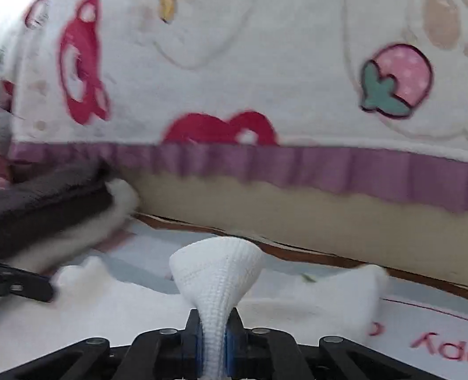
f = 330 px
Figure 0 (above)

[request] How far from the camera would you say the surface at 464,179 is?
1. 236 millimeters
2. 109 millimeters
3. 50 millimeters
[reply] 1. 236 millimeters
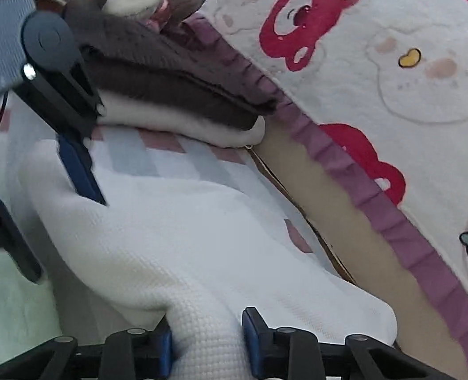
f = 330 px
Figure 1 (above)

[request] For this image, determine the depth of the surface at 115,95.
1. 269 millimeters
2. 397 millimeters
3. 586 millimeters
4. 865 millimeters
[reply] 2. 397 millimeters
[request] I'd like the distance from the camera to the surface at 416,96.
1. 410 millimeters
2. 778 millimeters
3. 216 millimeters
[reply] 1. 410 millimeters
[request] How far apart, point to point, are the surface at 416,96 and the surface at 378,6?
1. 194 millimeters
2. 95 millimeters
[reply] 1. 194 millimeters
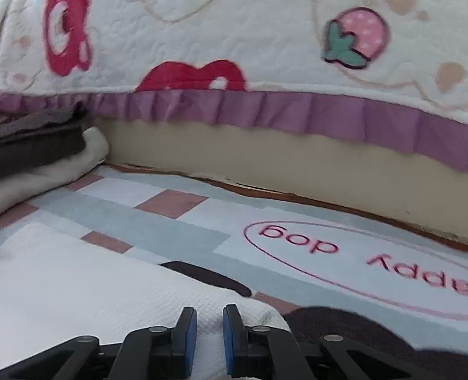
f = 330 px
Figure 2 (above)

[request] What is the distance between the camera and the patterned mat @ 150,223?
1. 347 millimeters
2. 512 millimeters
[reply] 1. 347 millimeters
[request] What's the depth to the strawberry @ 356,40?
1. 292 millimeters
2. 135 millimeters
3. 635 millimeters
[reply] 1. 292 millimeters
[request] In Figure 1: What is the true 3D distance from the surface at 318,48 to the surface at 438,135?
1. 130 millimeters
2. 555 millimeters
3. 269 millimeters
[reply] 3. 269 millimeters
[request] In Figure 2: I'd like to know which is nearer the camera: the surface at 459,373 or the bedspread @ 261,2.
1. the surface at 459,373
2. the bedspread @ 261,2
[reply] 1. the surface at 459,373
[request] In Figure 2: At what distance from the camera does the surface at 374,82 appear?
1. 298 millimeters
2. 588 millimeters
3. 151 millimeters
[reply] 1. 298 millimeters
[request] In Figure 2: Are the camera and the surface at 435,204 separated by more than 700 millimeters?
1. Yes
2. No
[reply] 2. No
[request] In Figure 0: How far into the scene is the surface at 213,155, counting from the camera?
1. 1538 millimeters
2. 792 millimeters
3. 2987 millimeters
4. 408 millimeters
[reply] 4. 408 millimeters
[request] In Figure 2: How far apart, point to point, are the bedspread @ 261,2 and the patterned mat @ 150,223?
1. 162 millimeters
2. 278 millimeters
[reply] 2. 278 millimeters
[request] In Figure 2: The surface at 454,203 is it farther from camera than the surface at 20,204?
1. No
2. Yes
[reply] 1. No
